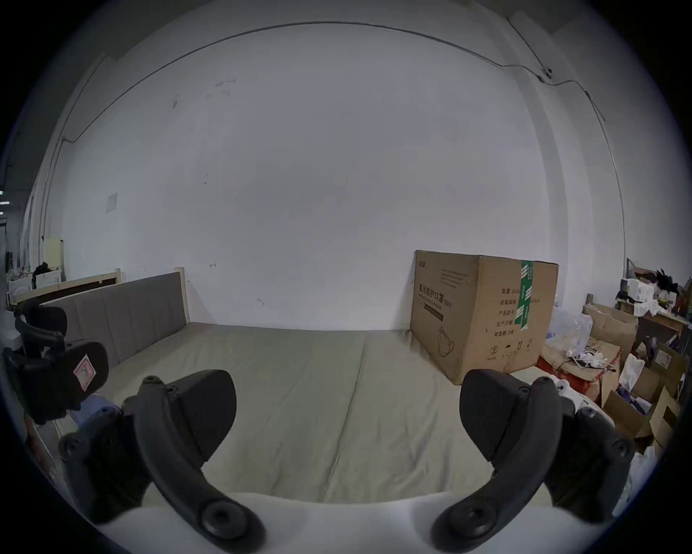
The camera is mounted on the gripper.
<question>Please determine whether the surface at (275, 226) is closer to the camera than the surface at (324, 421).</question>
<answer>Nope.</answer>
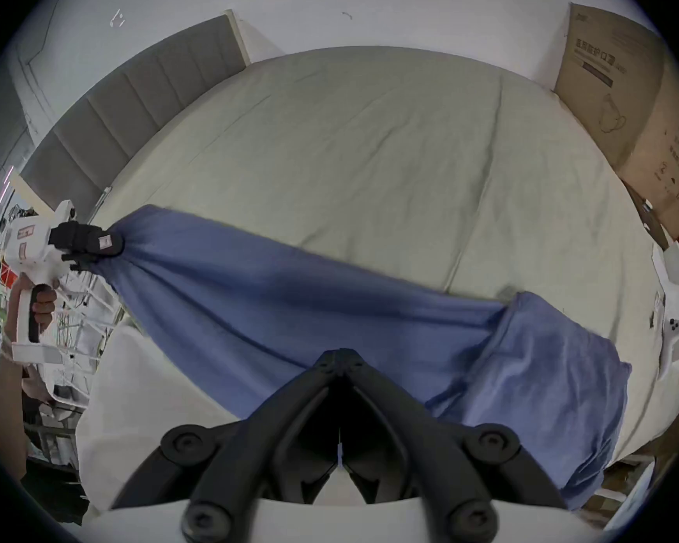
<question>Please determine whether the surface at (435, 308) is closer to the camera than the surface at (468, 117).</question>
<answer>Yep.</answer>
